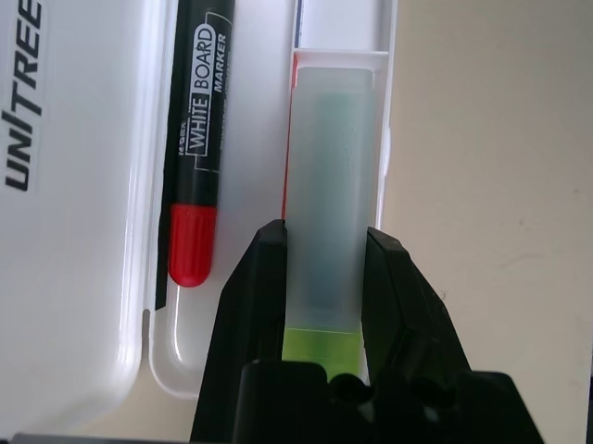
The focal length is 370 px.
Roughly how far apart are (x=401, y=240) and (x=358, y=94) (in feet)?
0.213

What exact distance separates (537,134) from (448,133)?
0.034 meters

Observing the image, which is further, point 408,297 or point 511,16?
point 511,16

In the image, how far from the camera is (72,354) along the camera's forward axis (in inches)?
4.55

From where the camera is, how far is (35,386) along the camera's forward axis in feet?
0.343

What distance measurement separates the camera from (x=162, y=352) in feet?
0.493

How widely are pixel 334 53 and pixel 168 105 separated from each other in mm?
69

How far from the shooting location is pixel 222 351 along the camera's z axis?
0.071 meters

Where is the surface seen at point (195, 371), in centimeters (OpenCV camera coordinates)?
(-4.1, 6.1, 15.0)

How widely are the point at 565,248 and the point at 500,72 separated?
7.3 cm

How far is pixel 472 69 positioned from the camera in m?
0.146

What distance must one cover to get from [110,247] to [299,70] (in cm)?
8.7

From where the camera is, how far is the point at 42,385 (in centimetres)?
10.6

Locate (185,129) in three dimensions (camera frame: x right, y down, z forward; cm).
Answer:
(-4.1, -3.5, 13.9)

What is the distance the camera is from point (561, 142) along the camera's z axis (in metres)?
0.142

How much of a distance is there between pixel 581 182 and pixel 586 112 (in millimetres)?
27

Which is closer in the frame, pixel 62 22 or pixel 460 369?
pixel 460 369

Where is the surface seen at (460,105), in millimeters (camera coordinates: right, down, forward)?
(66, -47, 146)

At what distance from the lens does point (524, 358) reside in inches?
5.54

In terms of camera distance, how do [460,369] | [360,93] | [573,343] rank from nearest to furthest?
[460,369], [360,93], [573,343]

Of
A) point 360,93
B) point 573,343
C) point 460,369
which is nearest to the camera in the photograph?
point 460,369

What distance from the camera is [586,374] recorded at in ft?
0.454

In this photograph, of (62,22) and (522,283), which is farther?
(522,283)
